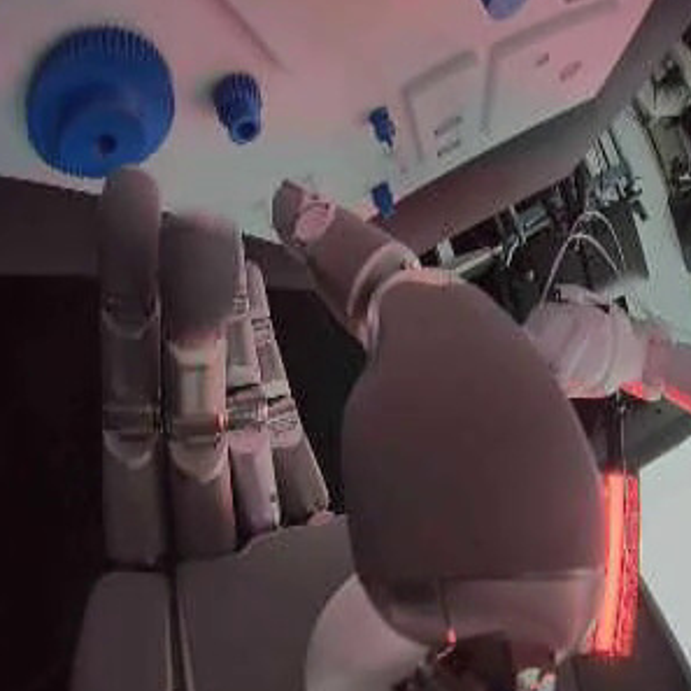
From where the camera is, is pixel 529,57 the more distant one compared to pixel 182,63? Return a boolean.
true
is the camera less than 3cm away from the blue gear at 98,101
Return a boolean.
false
